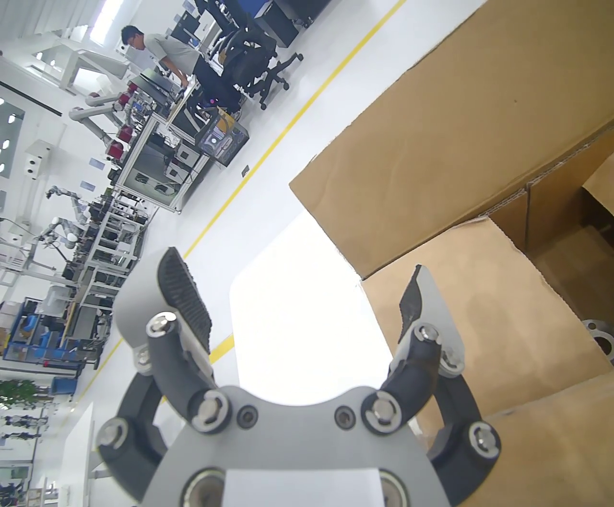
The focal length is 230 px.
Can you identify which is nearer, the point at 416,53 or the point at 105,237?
the point at 416,53

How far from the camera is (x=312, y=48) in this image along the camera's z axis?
2.322 meters

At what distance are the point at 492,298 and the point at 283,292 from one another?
1.393ft

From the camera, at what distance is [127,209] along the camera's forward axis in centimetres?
462.2

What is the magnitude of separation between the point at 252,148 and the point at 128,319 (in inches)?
104.07

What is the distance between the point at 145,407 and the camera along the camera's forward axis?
0.070 meters

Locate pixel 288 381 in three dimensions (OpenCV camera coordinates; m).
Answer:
(-0.021, 0.249, 0.448)

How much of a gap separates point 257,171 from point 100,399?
4.044 metres

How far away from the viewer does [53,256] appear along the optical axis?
4.055 m

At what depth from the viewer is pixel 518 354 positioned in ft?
0.440

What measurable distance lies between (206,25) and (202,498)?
5.500m

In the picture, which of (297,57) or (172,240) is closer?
(297,57)

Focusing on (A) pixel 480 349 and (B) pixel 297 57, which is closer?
(A) pixel 480 349

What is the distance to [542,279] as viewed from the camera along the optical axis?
13.8cm

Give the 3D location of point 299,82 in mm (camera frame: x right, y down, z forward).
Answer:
(7, -1735, 2237)

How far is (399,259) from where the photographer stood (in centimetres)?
21.3

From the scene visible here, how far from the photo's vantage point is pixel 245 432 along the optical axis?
56 mm

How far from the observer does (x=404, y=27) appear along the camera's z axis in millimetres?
1477

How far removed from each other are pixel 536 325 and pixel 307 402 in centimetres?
37.6

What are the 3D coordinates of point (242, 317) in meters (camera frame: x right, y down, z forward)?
(-0.149, 0.165, 0.609)

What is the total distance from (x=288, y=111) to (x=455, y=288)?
2440 mm

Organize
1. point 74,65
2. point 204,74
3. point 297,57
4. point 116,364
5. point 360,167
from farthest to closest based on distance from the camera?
point 74,65 > point 116,364 > point 204,74 > point 297,57 > point 360,167

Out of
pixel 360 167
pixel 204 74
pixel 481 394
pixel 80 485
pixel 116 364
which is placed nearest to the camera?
pixel 481 394
